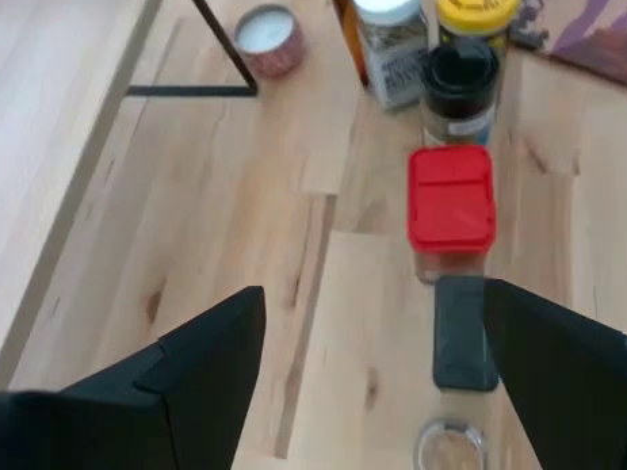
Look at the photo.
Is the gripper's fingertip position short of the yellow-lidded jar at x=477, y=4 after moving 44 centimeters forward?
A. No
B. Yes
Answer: A. No
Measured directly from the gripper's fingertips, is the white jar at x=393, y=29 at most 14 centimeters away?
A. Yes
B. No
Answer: B. No
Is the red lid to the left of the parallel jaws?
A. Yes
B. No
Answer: B. No
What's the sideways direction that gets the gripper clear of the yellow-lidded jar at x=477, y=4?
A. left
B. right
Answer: A. left
